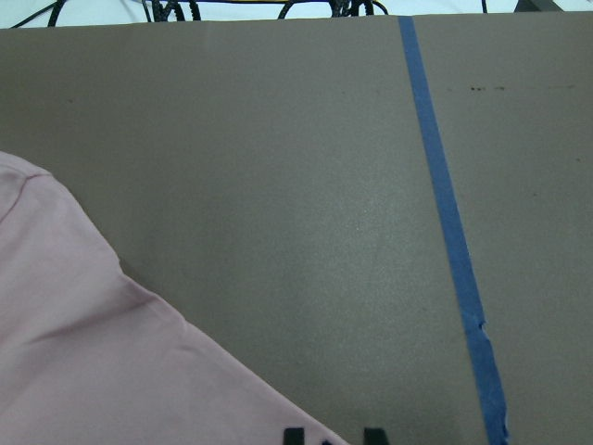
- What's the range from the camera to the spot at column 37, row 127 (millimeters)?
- around 253 millimeters
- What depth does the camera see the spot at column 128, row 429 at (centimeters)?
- around 16.4 centimeters
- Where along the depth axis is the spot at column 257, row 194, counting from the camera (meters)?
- around 0.224 meters
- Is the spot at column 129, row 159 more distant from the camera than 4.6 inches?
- yes
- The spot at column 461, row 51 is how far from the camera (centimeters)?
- around 28.5 centimeters
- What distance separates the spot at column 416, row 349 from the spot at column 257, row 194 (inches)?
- around 4.2 inches
